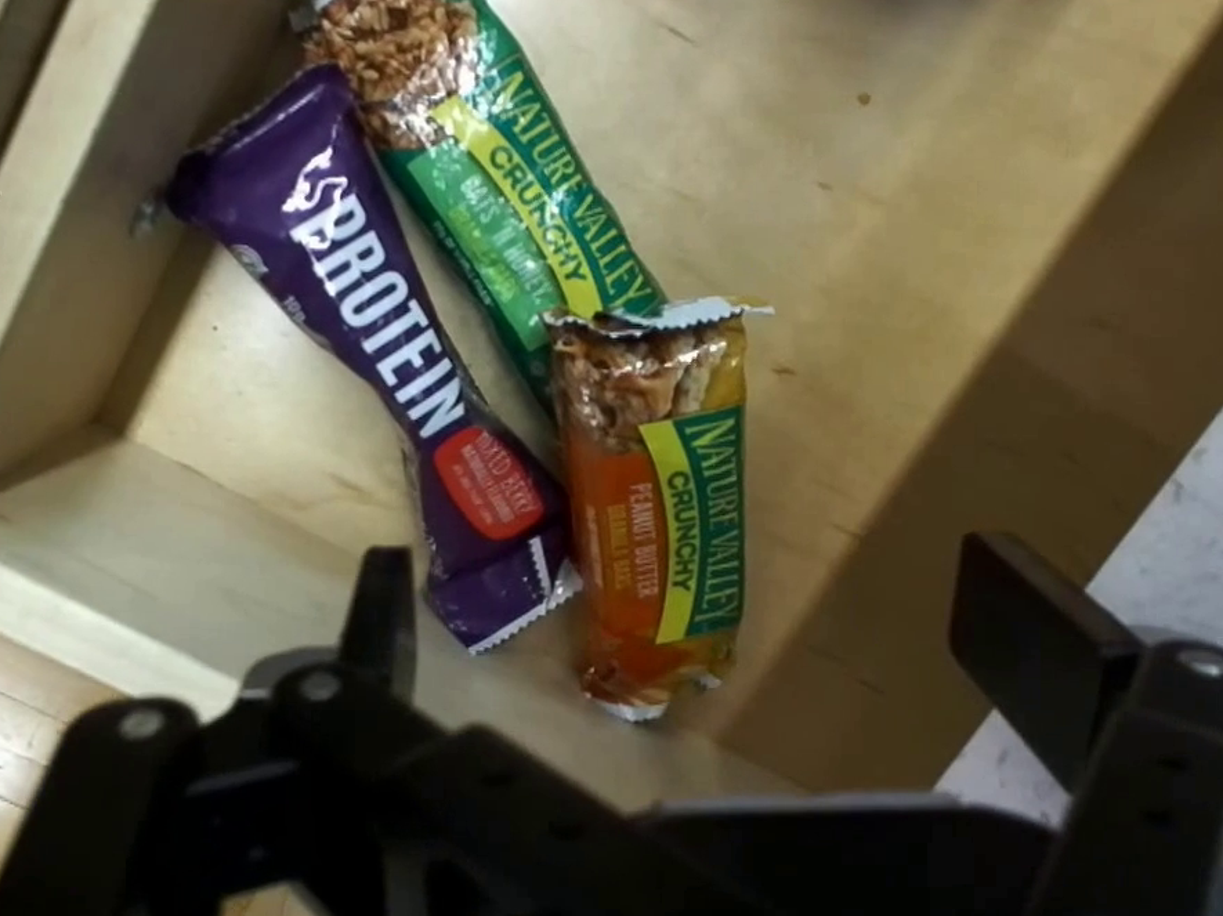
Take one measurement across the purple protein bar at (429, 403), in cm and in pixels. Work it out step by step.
True size ~ 14.5 cm
Edge pixels: (241, 117), (560, 603)
Size in the image = sqrt((560 - 241)**2 + (603 - 117)**2) = 581 px
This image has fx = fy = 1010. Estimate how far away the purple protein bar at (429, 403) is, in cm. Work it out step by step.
Distance = focal length * true size / size in the image = 1010 * 14.5 / 581 = 25.2 cm
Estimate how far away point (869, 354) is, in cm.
27.1
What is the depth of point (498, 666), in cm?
26.9
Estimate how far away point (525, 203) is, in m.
0.234
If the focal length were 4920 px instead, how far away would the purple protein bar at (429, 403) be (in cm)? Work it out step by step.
Distance = focal length * true size / size in the image = 4920 * 14.5 / 581 = 122.8 cm
